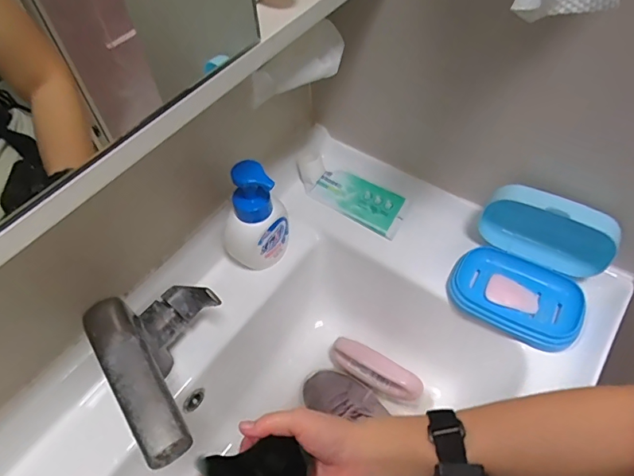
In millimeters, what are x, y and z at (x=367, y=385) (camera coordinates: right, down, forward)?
(69, 199, 617)

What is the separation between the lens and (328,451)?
0.373 m

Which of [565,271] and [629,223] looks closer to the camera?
[565,271]

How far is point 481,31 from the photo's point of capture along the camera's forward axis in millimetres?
493

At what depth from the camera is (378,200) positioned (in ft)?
2.108

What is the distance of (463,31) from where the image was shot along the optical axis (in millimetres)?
511

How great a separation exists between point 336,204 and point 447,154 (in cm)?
19.3

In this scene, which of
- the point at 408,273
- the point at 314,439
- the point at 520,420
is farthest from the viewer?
the point at 408,273

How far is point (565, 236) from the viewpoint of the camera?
53.1 centimetres

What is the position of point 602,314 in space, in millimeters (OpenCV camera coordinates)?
(339, 91, 543)

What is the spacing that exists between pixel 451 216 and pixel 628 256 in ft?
0.926

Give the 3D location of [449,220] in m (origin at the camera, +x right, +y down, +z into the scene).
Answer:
(0.182, -0.023, 0.627)

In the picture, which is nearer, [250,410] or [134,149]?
[134,149]

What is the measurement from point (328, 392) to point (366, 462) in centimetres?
24.4

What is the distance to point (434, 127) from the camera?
2.203 ft

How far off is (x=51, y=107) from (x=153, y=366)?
39.0 centimetres

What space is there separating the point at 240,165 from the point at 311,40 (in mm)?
152

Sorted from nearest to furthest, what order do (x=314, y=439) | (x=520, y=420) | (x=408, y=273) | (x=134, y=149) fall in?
(x=520, y=420) < (x=314, y=439) < (x=134, y=149) < (x=408, y=273)

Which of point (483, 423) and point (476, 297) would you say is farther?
point (476, 297)

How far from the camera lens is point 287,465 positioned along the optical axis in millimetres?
411

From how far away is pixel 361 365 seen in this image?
1.968 ft

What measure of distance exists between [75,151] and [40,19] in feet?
3.762

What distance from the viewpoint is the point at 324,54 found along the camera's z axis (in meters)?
0.468
